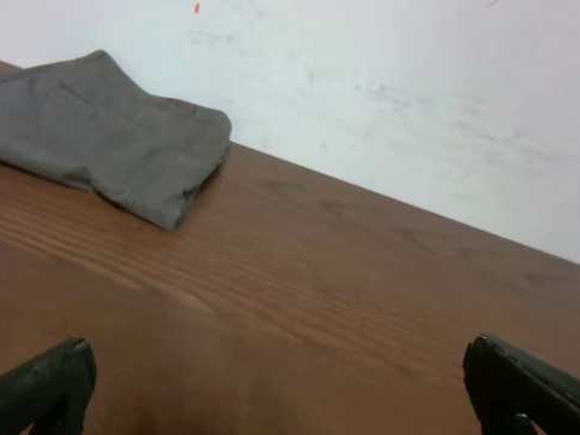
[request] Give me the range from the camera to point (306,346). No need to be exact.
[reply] 32 cm
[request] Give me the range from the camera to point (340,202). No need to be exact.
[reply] 56 cm
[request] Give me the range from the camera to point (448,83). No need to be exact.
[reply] 54 cm
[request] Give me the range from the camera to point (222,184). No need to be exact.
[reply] 49 cm
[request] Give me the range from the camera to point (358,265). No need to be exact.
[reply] 44 cm
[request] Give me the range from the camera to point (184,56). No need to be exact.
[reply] 55 cm
